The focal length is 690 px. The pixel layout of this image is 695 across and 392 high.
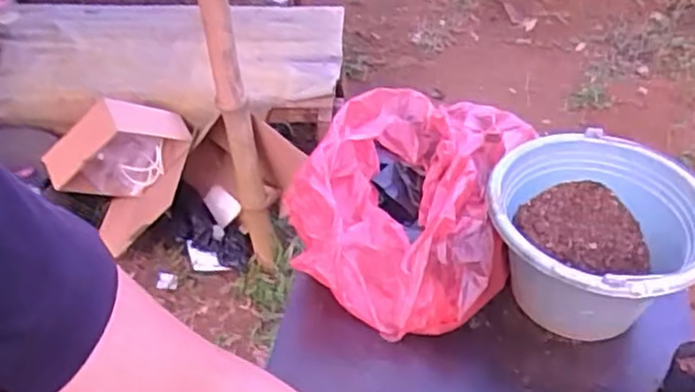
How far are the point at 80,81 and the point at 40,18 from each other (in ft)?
0.914

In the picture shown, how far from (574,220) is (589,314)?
14.6cm

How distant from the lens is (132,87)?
6.014ft

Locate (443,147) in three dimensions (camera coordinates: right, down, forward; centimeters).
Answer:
(13.5, -6.7, 96.8)

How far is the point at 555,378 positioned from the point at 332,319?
0.272 metres

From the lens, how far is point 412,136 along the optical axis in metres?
1.050

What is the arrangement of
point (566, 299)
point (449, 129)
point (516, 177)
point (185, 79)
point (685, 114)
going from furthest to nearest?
point (685, 114)
point (185, 79)
point (449, 129)
point (516, 177)
point (566, 299)

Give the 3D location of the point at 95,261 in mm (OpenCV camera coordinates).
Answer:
(-104, 27, 288)

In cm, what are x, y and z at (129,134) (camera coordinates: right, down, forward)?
(-54.3, -15.3, 172.1)

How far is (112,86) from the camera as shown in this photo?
1.859 m

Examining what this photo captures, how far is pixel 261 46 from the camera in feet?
6.246

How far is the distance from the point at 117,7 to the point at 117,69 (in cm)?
27.4

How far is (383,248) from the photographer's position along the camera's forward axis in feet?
2.804

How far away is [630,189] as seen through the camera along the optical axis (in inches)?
34.37

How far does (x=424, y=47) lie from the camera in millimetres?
2700

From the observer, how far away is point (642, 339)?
861mm

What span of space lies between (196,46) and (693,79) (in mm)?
1728

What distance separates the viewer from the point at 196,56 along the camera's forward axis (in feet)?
6.134

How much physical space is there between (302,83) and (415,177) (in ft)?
2.890

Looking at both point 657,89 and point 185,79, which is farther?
point 657,89

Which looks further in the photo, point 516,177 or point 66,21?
point 66,21

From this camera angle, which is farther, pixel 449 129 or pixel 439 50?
pixel 439 50

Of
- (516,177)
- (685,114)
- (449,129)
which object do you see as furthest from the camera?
(685,114)
